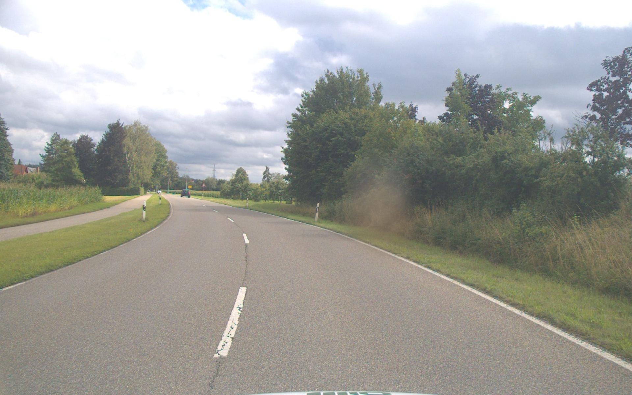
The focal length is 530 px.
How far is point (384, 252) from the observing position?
14.2 m

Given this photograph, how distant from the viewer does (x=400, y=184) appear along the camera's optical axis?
67.3ft

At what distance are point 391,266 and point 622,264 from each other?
4.44m

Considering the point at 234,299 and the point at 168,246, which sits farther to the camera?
the point at 168,246

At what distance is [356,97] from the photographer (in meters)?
45.8

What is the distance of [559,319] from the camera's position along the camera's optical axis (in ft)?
21.3

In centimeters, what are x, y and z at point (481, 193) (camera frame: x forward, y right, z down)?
(1764, 531, -4)

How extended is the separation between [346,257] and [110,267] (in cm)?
542

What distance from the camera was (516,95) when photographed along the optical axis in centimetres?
3755

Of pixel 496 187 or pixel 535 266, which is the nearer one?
pixel 535 266

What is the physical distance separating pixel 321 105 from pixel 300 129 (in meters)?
3.56

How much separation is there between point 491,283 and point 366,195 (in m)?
18.2

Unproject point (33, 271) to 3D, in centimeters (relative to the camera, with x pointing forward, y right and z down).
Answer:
(1011, -547, 139)

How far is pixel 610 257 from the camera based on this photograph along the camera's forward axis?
383 inches

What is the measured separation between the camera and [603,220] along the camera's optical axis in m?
12.2

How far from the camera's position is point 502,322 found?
6.57 metres

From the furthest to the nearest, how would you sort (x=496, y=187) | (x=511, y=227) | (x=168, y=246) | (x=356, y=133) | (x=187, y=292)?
(x=356, y=133) → (x=496, y=187) → (x=168, y=246) → (x=511, y=227) → (x=187, y=292)

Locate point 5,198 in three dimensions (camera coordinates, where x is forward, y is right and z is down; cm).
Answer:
(3019, -1792, 22)

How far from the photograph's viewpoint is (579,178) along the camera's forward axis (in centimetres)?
1274

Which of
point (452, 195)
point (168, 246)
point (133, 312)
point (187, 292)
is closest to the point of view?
point (133, 312)

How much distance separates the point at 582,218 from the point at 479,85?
1002 inches

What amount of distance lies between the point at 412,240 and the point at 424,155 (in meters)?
3.45

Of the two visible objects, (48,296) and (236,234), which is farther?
(236,234)
